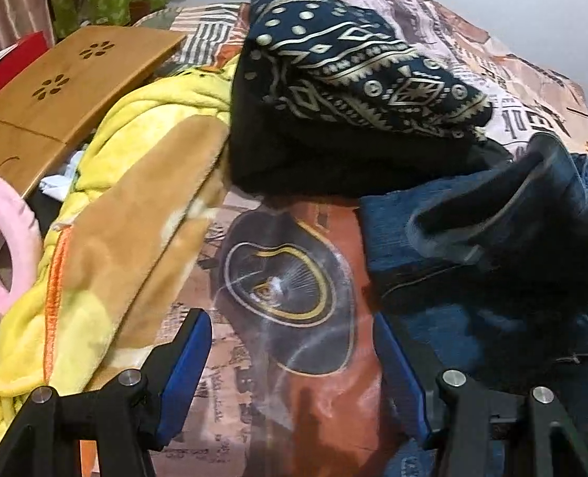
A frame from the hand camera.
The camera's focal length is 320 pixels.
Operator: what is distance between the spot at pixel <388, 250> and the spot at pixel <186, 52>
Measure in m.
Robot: Around 0.732 m.
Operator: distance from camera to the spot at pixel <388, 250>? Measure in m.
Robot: Around 0.240 m.
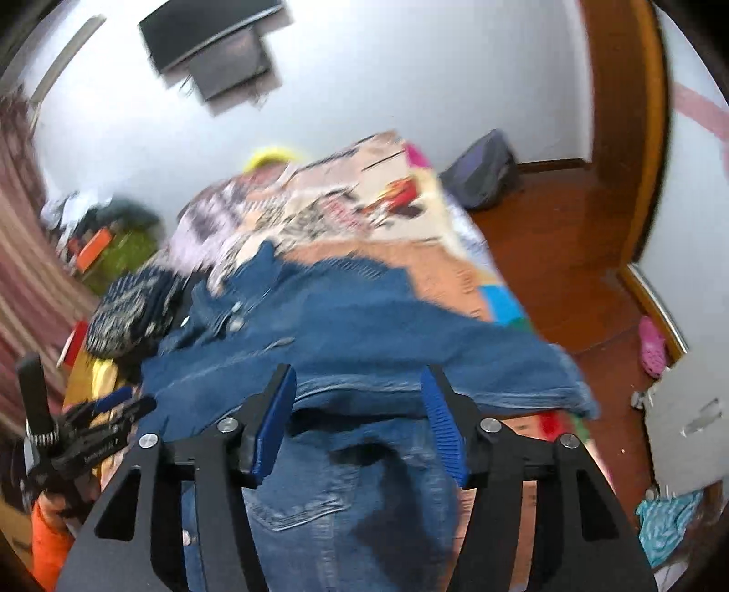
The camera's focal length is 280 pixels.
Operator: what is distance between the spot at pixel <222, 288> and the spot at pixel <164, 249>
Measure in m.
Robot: Around 0.928 m.
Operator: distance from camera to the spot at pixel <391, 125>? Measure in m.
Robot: Around 1.297 m.
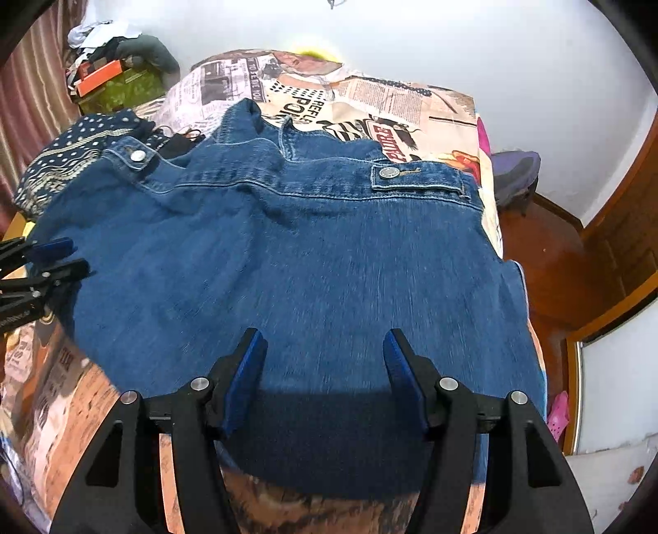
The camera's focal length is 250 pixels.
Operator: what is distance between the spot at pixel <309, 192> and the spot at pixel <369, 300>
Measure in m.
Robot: Around 0.095 m.
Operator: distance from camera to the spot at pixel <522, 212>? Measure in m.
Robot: Around 1.143 m.
